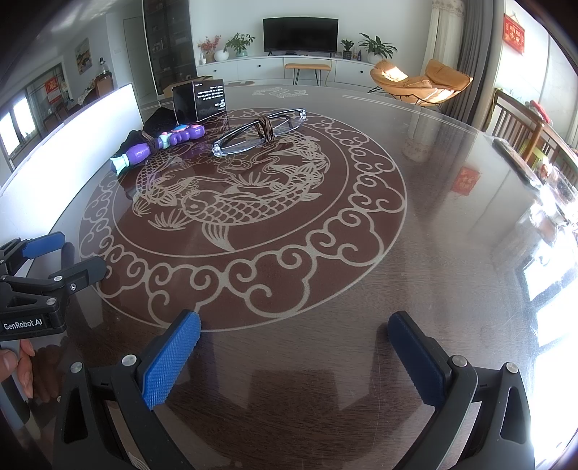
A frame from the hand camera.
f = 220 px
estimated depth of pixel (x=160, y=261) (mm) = 136
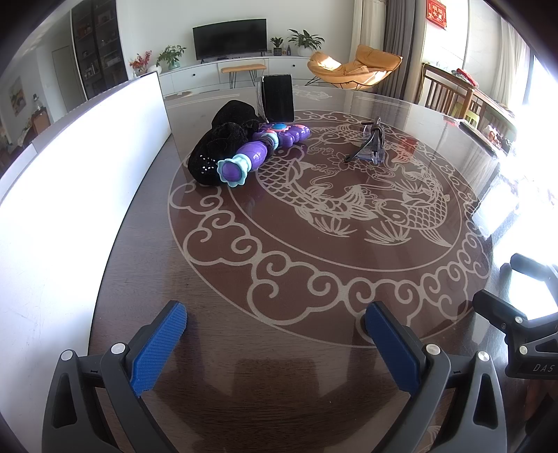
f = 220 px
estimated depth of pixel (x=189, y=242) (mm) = 143
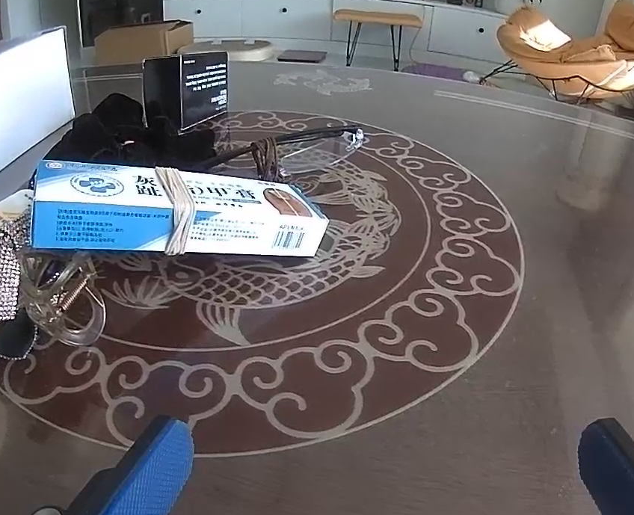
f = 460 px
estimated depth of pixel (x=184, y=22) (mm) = 2704
